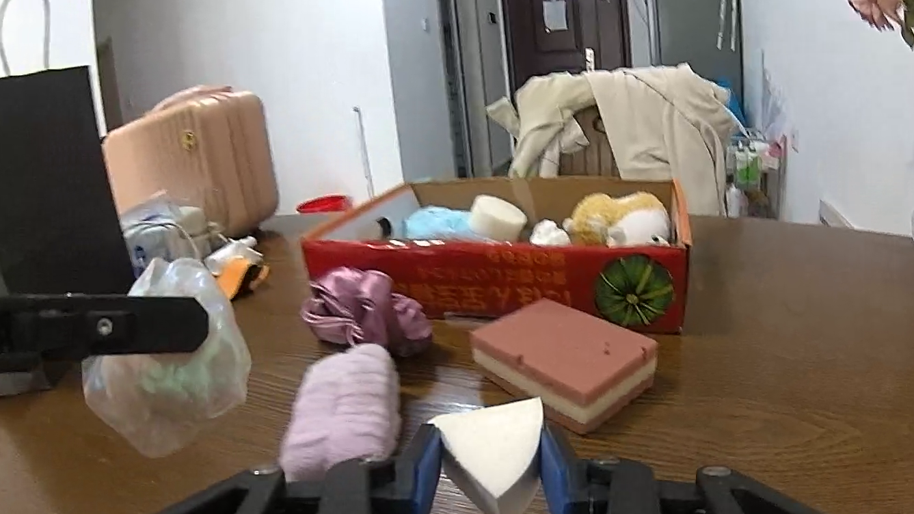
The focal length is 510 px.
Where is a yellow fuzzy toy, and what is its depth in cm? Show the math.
Location: (596, 214)
Edge pixels: (569, 235), (648, 192)
Size in pixels = √((648 − 569)² + (235 − 192)²) = 90 px
Actual size ≈ 9.5 cm
Depth = focal length × actual size / size in pixels = 510 × 9.5 / 90 = 53.8 cm
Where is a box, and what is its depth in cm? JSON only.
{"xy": [448, 275], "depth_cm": 39.2}
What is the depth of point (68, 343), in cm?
9.4
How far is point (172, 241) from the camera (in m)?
0.592
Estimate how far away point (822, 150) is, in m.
1.221
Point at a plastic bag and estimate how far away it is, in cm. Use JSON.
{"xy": [155, 398], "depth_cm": 14.2}
